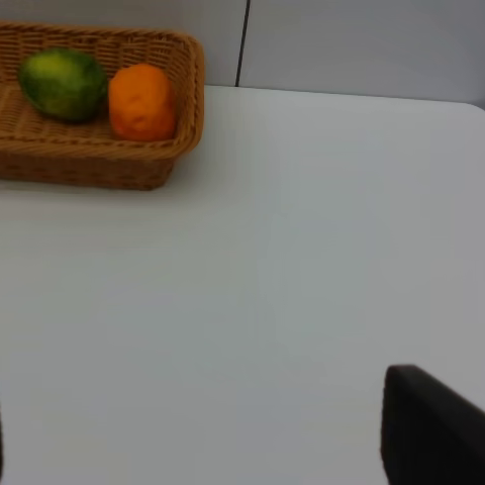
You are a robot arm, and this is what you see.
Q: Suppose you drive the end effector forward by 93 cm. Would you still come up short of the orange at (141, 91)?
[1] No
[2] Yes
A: [1]
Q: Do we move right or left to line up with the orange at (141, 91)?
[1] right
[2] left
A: [2]
